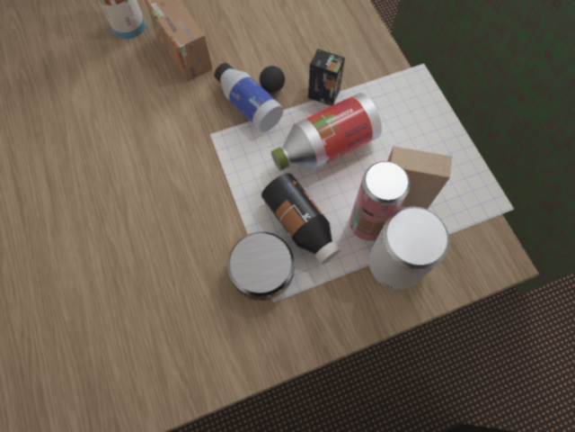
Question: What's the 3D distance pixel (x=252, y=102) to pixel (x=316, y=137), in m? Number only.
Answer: 0.117

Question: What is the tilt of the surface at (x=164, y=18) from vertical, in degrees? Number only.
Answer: 89

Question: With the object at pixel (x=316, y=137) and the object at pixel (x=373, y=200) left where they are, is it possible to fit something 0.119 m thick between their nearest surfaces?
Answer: no

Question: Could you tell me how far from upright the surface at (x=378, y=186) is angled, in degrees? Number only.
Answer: 90

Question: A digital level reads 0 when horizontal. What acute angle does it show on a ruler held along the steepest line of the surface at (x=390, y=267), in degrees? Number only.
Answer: 90

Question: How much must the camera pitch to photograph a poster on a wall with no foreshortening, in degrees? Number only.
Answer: 68

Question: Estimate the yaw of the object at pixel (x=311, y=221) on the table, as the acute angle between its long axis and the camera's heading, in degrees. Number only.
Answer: 33

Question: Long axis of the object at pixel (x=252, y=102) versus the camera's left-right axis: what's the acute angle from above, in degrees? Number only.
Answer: 48

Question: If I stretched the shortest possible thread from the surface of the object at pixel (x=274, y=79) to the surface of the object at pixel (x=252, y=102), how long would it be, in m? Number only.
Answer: 0.006

